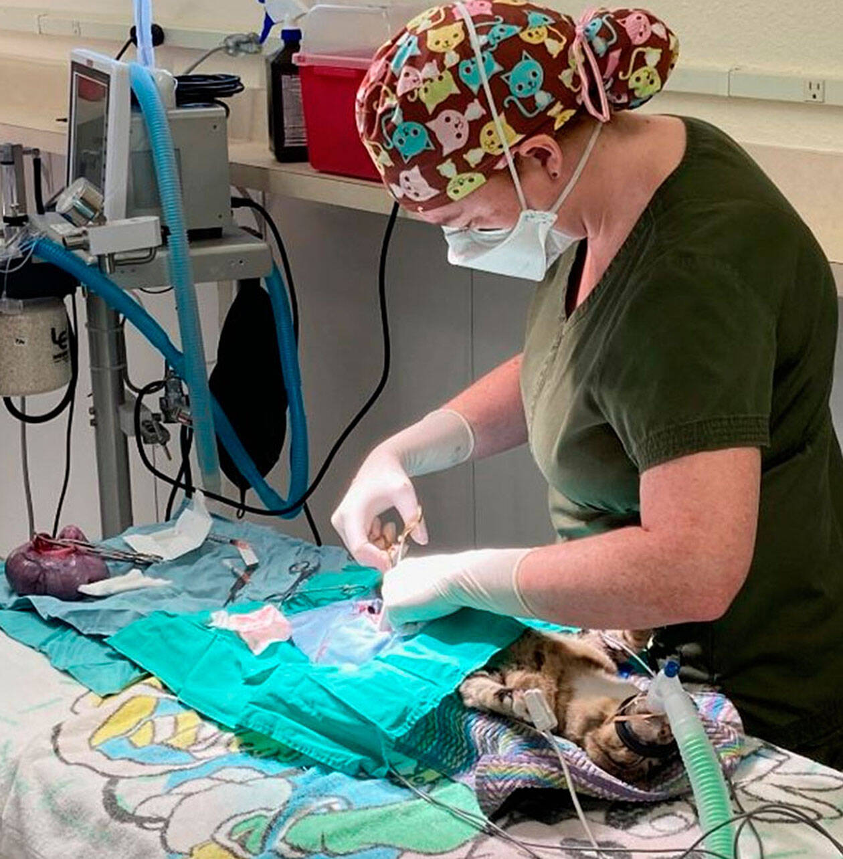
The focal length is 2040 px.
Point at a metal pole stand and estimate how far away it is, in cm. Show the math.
Location: (109, 416)
Edge pixels: (97, 296), (116, 532)
Span in the image = sqrt((116 - 97)^2 + (532 - 296)^2) = 237 px
True span: about 33.4 cm
Depth = focal length * true span / span in the image = 2040 * 33.4 / 237 = 287.5 cm
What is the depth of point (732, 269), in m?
1.96
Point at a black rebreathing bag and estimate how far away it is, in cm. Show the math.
Location: (251, 381)
Edge pixels: (244, 495), (247, 280)
Span in the image = sqrt((247 - 244)^2 + (495 - 280)^2) = 215 px
True span: about 31.2 cm
Depth = focal length * true span / span in the image = 2040 * 31.2 / 215 = 296.0 cm
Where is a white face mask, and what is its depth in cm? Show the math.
Location: (530, 225)
Edge pixels: (461, 3), (517, 277)
Span in the image = sqrt((517 - 461)^2 + (277 - 3)^2) = 280 px
True span: about 29.0 cm
Depth = focal length * true span / span in the image = 2040 * 29.0 / 280 = 211.3 cm
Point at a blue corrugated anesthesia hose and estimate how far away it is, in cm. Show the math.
Location: (180, 272)
Edge pixels: (142, 66), (215, 489)
Span in the image = sqrt((215 - 142)^2 + (489 - 66)^2) = 429 px
True span: about 56.4 cm
Depth = focal length * true span / span in the image = 2040 * 56.4 / 429 = 268.2 cm
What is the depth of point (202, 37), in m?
3.27
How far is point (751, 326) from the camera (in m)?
1.95
